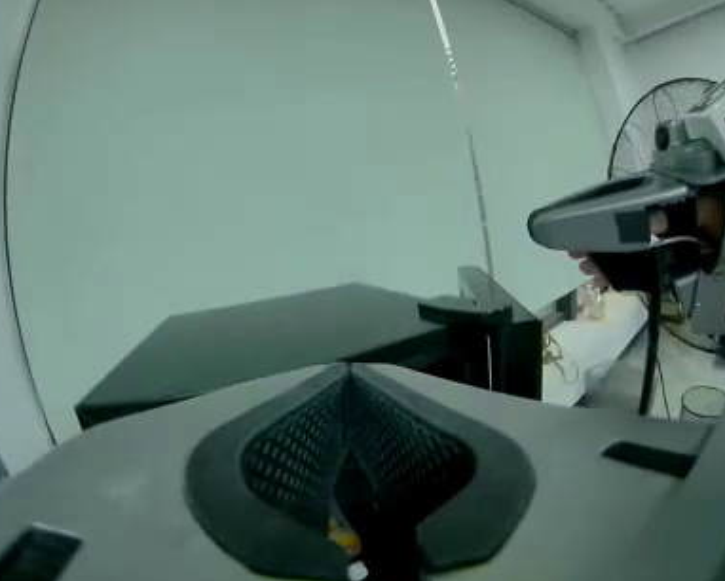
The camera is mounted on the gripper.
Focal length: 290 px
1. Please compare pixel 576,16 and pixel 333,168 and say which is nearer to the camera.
Pixel 333,168, I think.
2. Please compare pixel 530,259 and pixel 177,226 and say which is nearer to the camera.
Pixel 177,226, I think.
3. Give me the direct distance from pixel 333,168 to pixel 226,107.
Looks like 0.389 m.
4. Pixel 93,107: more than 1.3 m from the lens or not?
no
